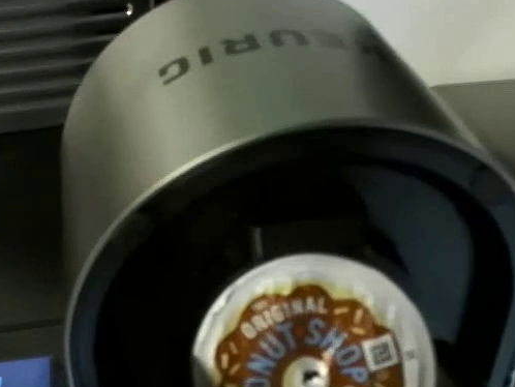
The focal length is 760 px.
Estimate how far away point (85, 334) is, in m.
0.181
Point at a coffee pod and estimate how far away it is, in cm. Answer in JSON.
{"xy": [314, 355], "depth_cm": 15.4}
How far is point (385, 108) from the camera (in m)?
0.160
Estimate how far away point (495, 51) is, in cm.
46.6
